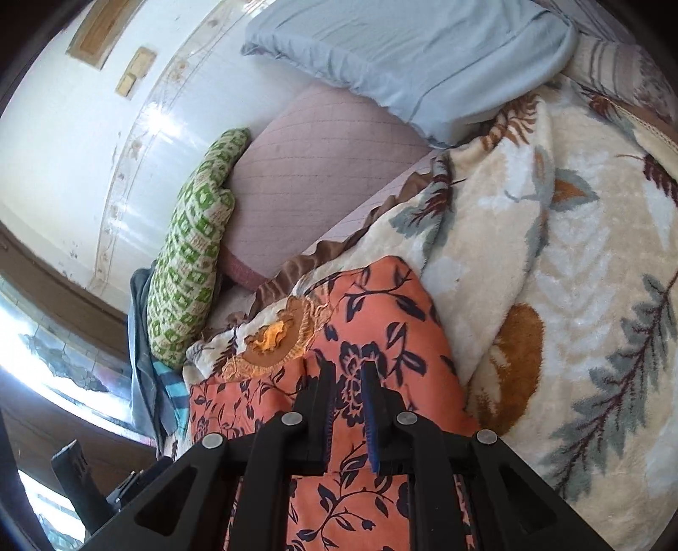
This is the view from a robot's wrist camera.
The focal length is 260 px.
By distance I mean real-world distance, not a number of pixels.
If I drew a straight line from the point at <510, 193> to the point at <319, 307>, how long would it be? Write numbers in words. Twenty-five centimetres
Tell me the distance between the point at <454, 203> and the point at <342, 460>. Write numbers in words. Twenty-eight centimetres
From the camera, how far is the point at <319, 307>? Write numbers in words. Thirty centimetres
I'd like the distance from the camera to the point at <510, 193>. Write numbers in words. Twenty-one centimetres
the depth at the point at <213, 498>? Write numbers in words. Four centimetres
